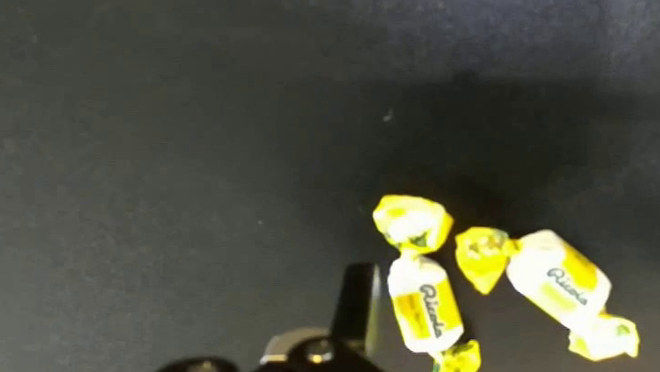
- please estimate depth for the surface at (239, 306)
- 18.3 centimetres, roughly.
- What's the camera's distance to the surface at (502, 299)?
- Looks like 17.6 centimetres.
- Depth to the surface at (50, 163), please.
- Maybe 17.7 centimetres.
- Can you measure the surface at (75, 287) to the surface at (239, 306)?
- Somewhere around 4.2 centimetres.
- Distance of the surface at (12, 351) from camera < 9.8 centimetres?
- no
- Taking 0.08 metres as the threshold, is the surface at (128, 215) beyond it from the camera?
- yes
